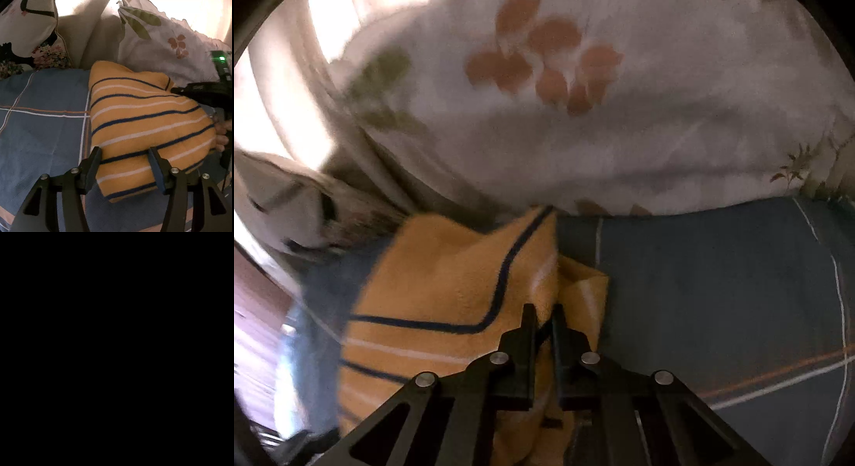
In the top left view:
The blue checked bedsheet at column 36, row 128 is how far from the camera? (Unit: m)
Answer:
approximately 0.148 meters
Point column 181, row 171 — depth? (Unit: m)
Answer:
approximately 0.064 meters
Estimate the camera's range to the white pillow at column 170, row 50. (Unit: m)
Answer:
approximately 0.236 meters
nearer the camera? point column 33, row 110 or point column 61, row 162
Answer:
point column 61, row 162
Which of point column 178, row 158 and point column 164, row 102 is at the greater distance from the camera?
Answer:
point column 164, row 102
